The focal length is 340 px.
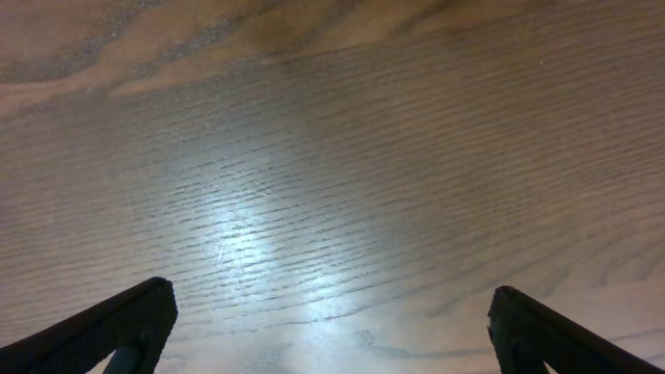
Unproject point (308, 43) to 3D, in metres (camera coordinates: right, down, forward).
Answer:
(-0.010, -0.069, 0.162)

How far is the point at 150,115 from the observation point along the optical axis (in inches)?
6.81

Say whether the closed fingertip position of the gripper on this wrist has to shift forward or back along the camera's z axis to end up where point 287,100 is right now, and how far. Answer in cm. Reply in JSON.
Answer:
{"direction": "forward", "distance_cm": 7.8}

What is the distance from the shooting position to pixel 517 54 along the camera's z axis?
0.17 meters

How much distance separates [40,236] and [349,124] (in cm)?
19.3

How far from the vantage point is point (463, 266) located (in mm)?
215

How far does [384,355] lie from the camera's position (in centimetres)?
24.2

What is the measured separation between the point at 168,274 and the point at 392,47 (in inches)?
7.32

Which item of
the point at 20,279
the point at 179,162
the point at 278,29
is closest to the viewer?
the point at 278,29

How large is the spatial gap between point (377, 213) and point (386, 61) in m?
0.08

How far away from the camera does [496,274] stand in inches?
8.59

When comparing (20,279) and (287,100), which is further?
(20,279)

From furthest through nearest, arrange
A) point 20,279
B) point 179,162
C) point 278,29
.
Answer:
point 20,279
point 179,162
point 278,29

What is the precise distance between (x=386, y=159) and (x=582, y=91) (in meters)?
0.11

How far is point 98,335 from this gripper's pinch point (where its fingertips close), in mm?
54

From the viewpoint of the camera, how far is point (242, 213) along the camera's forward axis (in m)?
0.20

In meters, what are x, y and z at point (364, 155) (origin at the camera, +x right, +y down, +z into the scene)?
(0.019, -0.017, 0.185)

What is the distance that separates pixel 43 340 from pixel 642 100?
0.850ft

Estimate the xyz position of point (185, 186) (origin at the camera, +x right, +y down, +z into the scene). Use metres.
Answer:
(-0.081, 0.000, 0.188)

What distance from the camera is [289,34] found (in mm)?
161

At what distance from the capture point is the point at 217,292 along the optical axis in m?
0.22

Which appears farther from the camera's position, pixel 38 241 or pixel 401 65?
pixel 38 241

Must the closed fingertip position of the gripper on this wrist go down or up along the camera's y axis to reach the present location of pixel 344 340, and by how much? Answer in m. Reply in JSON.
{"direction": "down", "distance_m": 0.073}

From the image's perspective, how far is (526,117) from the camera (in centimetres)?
17.9

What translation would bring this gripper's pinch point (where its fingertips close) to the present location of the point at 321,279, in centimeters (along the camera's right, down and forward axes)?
(-0.5, 2.5, 12.1)

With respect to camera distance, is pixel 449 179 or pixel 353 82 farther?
pixel 449 179

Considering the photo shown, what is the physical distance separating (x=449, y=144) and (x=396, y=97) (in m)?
0.04
